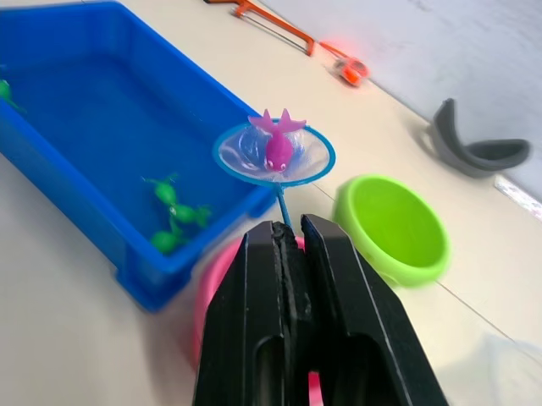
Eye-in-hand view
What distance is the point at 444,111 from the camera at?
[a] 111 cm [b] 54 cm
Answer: [b]
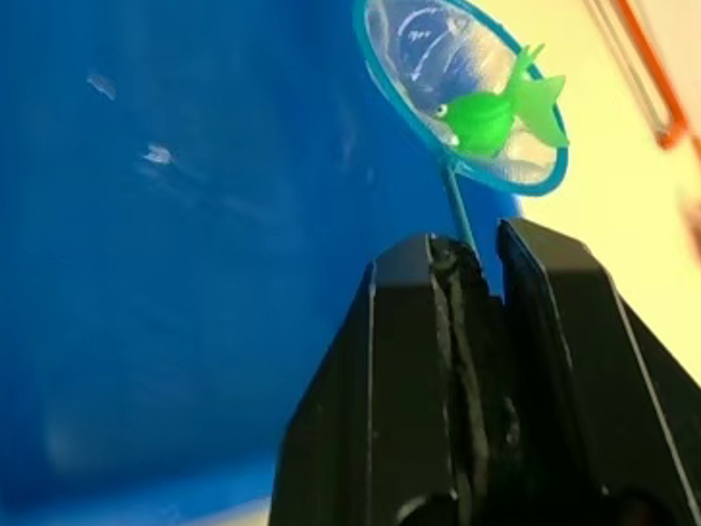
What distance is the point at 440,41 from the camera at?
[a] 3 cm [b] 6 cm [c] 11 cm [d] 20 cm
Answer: [d]
